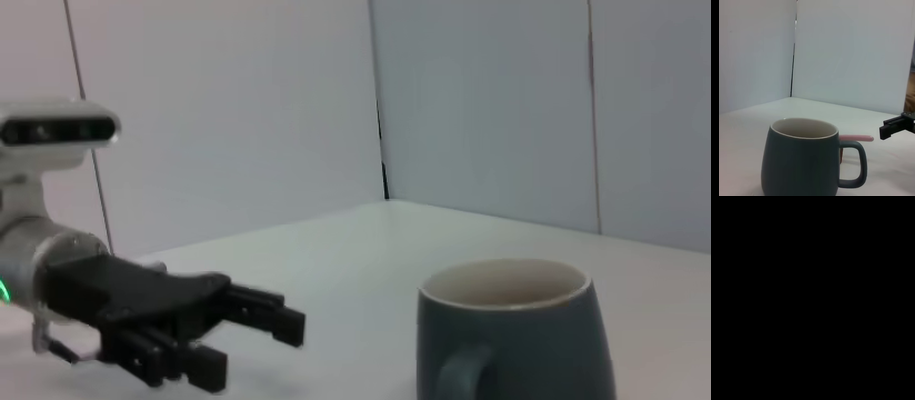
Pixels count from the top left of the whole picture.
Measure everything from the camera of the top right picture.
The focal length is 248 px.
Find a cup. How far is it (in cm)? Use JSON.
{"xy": [804, 159], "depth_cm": 24.6}
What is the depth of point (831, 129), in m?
0.292
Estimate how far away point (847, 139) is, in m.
0.425
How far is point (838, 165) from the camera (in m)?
0.275
